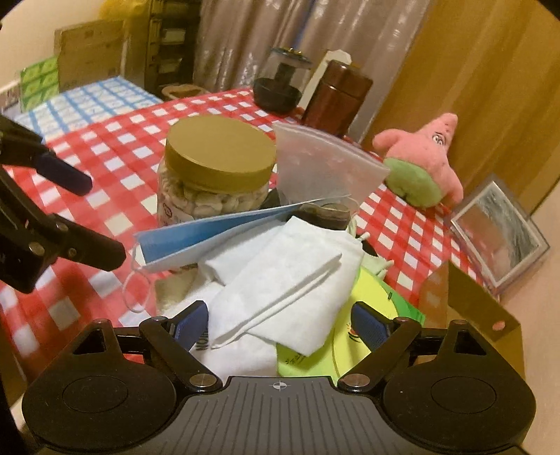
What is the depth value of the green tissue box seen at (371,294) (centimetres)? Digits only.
20.2
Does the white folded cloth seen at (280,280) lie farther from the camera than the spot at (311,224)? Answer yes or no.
no
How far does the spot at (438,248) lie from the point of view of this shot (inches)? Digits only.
17.8
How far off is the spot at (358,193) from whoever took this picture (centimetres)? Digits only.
21.5
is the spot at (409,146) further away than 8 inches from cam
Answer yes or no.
yes
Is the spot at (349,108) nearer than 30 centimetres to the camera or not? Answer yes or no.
no
